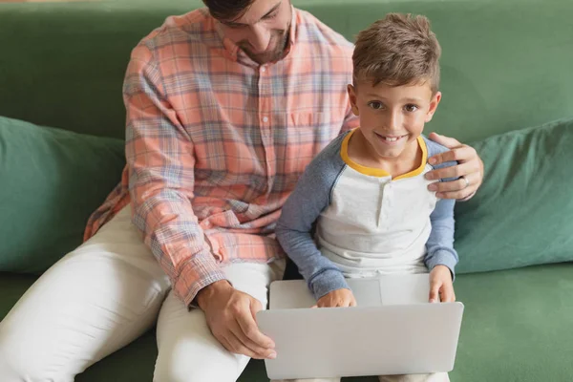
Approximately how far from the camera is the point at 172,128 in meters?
1.26

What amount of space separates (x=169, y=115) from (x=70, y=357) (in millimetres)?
537

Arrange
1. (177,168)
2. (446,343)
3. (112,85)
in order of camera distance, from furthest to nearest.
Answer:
(112,85) → (177,168) → (446,343)

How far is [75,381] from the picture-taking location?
1158 mm

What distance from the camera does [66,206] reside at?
144 cm

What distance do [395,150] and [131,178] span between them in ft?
2.00

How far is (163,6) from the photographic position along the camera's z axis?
4.94ft

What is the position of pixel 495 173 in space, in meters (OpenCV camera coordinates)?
(0.49, -0.04, 1.33)

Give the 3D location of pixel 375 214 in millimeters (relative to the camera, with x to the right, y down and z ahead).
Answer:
(182, 48, 1147)

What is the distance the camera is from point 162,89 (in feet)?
4.05

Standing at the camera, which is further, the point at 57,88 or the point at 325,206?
the point at 57,88

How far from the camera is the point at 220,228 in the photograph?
4.33 ft

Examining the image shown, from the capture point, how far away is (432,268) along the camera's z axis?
1191 millimetres

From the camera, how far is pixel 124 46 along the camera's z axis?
148cm

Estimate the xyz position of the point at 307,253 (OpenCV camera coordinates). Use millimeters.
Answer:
(45, 132, 1191)

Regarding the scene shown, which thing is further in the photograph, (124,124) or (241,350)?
(124,124)

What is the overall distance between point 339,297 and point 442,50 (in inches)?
27.9

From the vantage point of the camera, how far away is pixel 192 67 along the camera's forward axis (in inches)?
49.0

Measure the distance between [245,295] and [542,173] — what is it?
0.74 m

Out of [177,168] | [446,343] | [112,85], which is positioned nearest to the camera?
[446,343]

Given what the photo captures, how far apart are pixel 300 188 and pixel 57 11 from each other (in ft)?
2.83

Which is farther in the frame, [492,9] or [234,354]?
[492,9]

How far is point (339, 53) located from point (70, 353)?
0.86 metres
